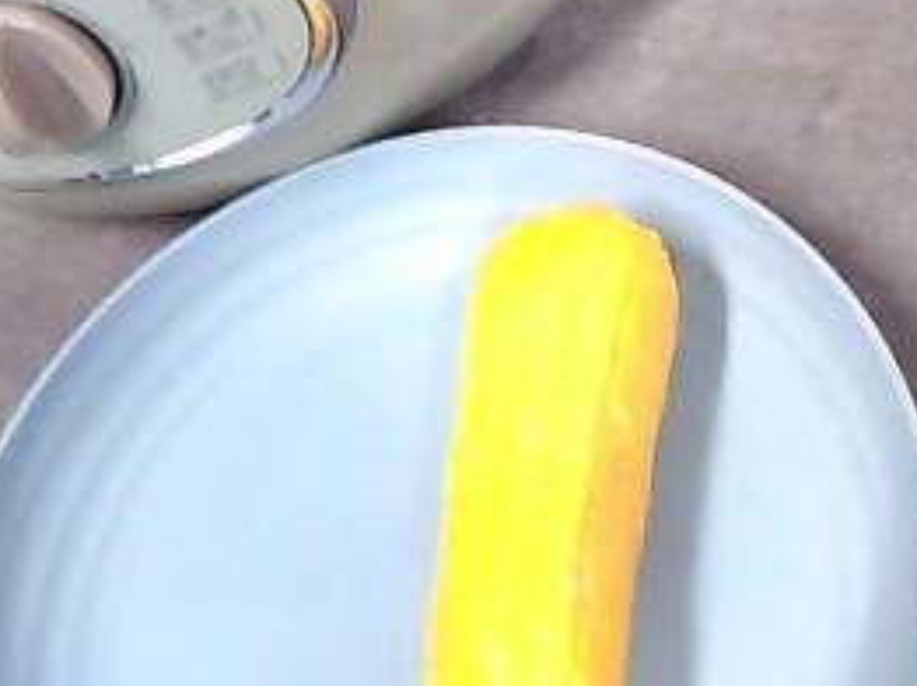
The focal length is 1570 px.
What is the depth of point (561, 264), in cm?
30.2
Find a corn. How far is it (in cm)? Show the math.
Location: (572, 309)
Endpoints: (441, 545), (636, 571)
Apparent size = √((636 − 441)² + (571 − 545)²) = 197 px
Real size ≈ 3.5 cm
Depth = focal length × real size ÷ apparent size = 1570 × 3.5 ÷ 197 = 27.9 cm
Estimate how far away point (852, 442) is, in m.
0.30
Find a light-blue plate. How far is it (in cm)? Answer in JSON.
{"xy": [176, 635], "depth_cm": 32.9}
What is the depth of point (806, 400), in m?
0.31
